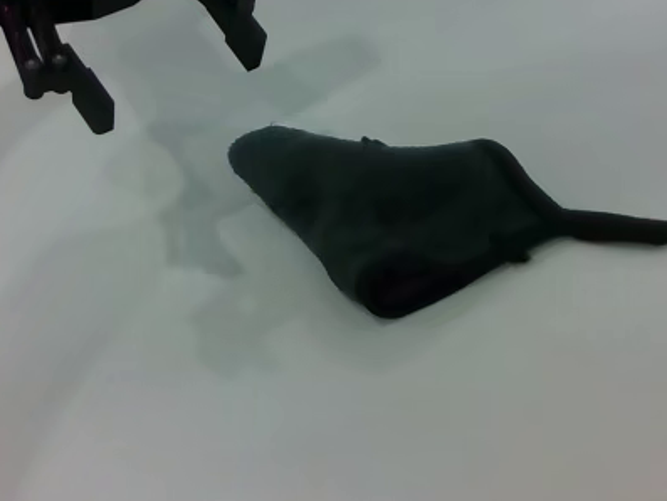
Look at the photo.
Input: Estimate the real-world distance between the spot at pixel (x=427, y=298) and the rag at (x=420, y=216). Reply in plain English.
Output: distance from the spot at pixel (x=427, y=298) to the rag at (x=420, y=216) is roughly 3.4 cm
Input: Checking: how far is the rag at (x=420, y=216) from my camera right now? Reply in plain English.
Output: The distance between the lens and the rag at (x=420, y=216) is 39.5 cm.
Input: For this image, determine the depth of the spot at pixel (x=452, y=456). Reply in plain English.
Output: The range from the camera to the spot at pixel (x=452, y=456) is 33.0 cm.
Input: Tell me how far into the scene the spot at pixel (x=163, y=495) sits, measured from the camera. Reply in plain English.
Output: The distance between the lens and the spot at pixel (x=163, y=495) is 34.4 cm.
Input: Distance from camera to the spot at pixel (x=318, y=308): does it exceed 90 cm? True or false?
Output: False
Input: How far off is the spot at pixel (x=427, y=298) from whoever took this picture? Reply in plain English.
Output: The spot at pixel (x=427, y=298) appears at a camera distance of 38.3 cm.
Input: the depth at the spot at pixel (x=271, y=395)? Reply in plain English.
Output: The estimated depth of the spot at pixel (x=271, y=395) from the camera is 36.9 cm.
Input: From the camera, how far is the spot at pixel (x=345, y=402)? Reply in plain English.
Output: From the viewpoint of this photo, the spot at pixel (x=345, y=402) is 35.9 cm away.
